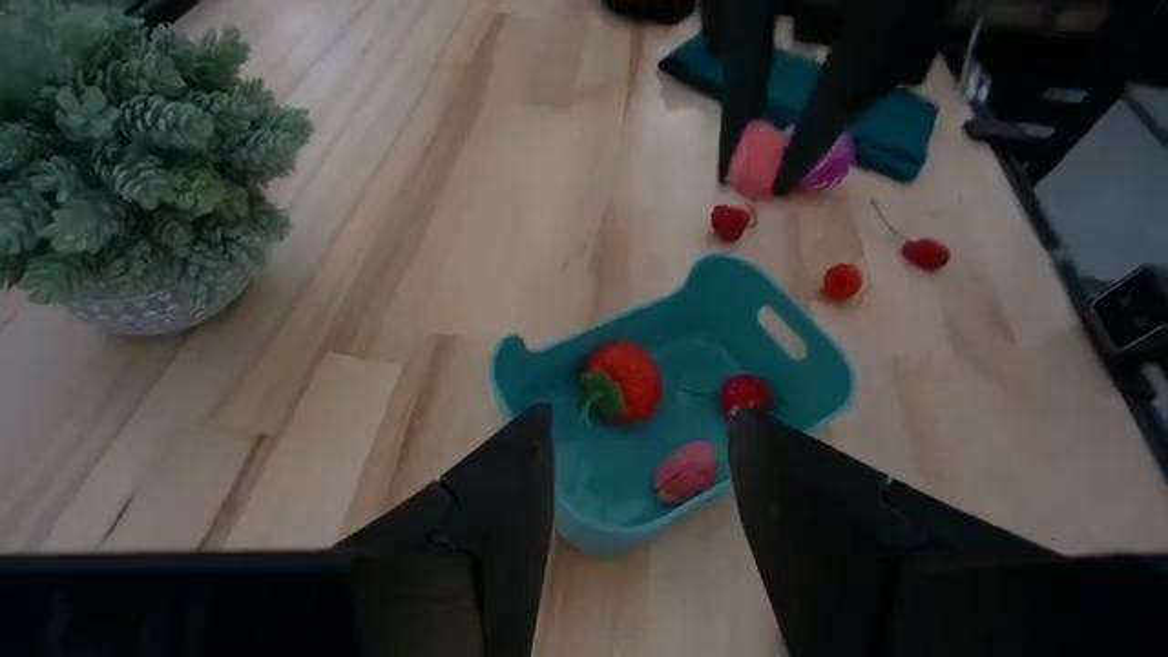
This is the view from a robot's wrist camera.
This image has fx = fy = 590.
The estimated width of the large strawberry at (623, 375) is 1.5 inches.
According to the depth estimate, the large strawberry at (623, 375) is 11.2 inches from the camera.
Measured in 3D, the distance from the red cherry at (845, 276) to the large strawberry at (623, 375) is 7.2 inches.
